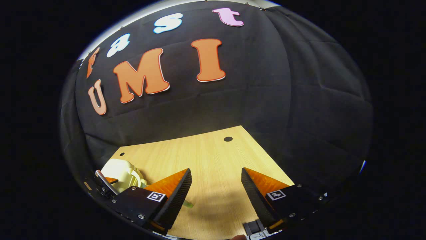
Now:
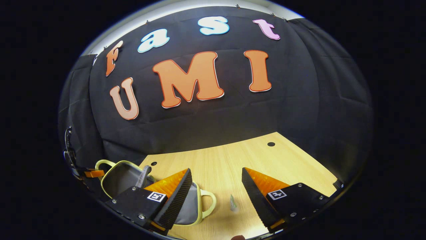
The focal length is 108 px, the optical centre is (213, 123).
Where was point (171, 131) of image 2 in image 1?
[132, 124]
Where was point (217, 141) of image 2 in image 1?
[173, 134]
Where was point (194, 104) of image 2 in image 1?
[145, 98]
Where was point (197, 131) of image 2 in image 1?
[152, 124]
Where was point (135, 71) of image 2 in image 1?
[104, 72]
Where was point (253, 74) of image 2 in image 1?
[201, 64]
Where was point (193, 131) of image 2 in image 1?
[149, 124]
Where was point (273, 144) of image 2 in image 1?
[231, 139]
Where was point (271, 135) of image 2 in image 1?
[233, 129]
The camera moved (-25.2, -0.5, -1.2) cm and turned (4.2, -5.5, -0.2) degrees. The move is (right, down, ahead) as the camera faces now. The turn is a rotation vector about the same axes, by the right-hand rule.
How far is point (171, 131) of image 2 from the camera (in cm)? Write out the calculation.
Match in image 1: (132, 124)
Lens distortion: too large to triangulate
Depth ≈ 69.9 cm
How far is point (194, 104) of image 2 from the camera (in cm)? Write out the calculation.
Match in image 1: (145, 98)
Lens distortion: too large to triangulate
Depth ≈ 62.1 cm
